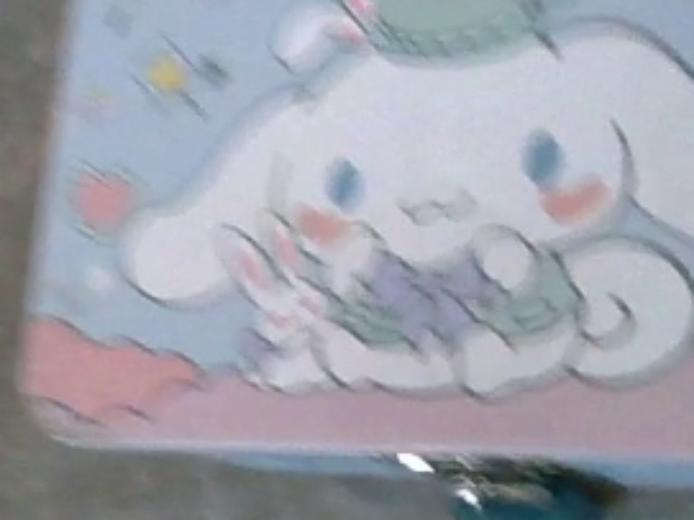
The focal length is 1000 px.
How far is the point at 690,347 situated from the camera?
14.0cm

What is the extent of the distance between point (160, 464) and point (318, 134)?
0.418ft

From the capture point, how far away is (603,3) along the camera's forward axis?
0.162 metres

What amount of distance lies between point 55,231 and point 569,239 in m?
0.108

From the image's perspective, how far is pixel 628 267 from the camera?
148mm

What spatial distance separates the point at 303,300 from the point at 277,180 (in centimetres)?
2.4

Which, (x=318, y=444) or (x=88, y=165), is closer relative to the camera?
(x=318, y=444)

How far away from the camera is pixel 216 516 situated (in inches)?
10.09

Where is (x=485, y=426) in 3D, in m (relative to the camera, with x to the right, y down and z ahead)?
(0.021, 0.025, 0.151)

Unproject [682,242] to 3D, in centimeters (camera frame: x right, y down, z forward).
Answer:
(4.7, -0.2, 14.5)

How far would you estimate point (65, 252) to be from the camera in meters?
0.203

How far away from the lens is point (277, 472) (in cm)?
25.2

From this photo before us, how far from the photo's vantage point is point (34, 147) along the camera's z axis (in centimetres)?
33.1

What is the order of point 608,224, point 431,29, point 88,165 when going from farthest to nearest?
1. point 88,165
2. point 431,29
3. point 608,224

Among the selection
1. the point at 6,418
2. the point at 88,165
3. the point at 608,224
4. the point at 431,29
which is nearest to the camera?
the point at 608,224

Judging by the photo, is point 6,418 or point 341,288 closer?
point 341,288

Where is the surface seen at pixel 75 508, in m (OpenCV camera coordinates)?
(-0.079, 0.072, 0.280)

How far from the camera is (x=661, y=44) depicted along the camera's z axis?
6.10 inches

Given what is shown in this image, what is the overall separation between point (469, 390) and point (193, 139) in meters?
0.077

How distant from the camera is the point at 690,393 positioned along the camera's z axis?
13.9 centimetres

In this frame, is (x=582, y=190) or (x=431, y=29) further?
(x=431, y=29)

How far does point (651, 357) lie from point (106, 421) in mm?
100

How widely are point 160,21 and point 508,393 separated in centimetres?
10.8
